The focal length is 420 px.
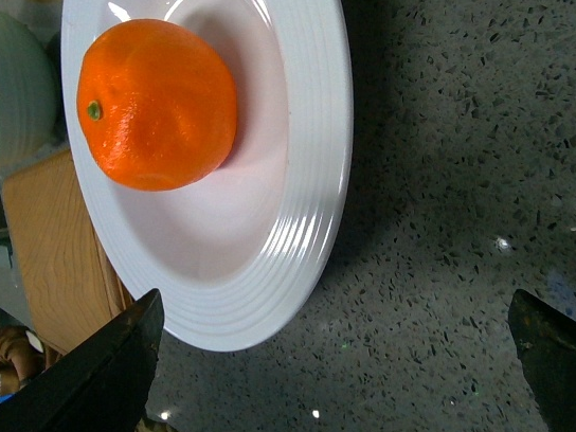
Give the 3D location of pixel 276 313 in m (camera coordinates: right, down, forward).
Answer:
(-0.004, 0.037, 0.160)

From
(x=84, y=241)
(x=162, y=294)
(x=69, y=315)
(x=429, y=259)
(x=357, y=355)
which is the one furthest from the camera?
(x=69, y=315)

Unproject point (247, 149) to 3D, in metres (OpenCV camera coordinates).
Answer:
(-0.019, -0.030, 0.193)

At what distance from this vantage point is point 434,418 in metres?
0.16

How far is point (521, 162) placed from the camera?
0.12m

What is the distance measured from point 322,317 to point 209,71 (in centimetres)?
11.7

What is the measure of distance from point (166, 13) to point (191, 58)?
0.06 meters

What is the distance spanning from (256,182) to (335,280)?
56mm

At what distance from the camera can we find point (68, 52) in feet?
0.81

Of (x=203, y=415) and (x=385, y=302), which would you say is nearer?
(x=385, y=302)

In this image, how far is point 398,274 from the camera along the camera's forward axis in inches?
6.33

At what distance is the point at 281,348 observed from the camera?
0.22 m

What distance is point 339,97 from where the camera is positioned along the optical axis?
0.404ft

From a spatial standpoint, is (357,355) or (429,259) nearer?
(429,259)

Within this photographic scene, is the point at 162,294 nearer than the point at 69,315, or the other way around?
the point at 162,294

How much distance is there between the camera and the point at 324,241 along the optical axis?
0.446 feet

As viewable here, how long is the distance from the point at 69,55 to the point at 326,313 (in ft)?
0.69

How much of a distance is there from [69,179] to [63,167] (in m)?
0.01

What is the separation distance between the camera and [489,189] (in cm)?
13.1

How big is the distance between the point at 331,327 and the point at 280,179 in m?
0.07

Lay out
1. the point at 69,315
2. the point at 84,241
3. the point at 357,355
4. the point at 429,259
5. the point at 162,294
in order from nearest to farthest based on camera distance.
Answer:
the point at 429,259
the point at 357,355
the point at 162,294
the point at 84,241
the point at 69,315

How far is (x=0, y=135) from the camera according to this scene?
0.31 metres

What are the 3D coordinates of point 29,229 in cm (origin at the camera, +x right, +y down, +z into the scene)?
(-27.4, 1.4, 44.6)
